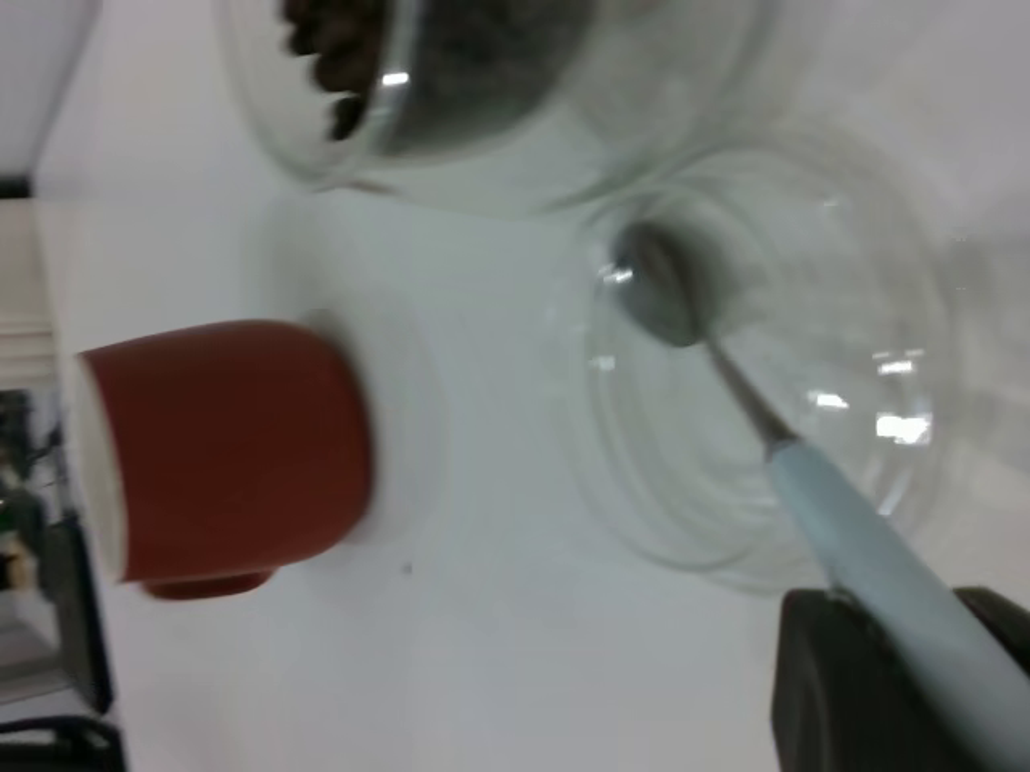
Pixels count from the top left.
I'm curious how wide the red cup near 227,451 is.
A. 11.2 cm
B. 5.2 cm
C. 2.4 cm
A
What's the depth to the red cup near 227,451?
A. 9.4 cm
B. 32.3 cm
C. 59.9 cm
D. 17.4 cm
B
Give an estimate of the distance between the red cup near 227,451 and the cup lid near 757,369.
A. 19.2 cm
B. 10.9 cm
A
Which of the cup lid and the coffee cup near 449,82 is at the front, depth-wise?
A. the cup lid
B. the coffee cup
B
